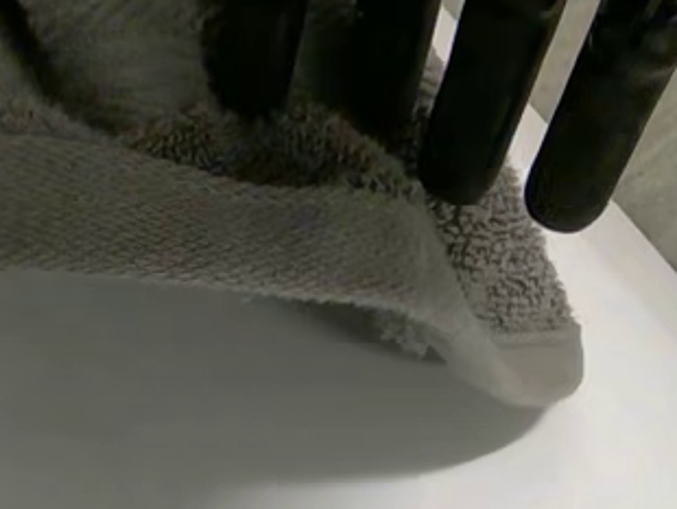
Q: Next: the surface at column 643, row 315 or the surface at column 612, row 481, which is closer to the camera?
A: the surface at column 612, row 481
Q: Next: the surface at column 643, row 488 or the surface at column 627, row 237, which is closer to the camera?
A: the surface at column 643, row 488
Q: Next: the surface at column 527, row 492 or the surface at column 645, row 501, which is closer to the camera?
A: the surface at column 527, row 492
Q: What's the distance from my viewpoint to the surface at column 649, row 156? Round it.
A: 63 cm
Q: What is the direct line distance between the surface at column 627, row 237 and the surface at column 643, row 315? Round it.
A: 11 cm
